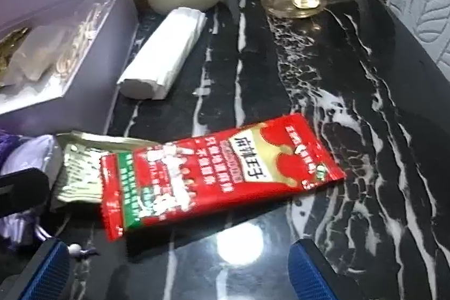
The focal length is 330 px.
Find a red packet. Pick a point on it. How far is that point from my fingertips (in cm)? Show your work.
Where the fingertips would meet: pixel (182, 240), depth ≈ 12.9 cm
Red packet: pixel (213, 176), depth ≈ 17.8 cm
Ahead = object depth - fingertip depth = 17.8 - 12.9 = 4.9 cm
Right of the fingertips ≈ 1.7 cm
Down from the fingertips ≈ -2.2 cm
Total distance = √(ahead² + right² + down²) = √(4.9² + 1.7² + (-2.2)²) = 5.6 cm
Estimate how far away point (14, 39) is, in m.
0.353
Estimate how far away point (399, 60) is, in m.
0.226
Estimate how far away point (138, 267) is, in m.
0.169
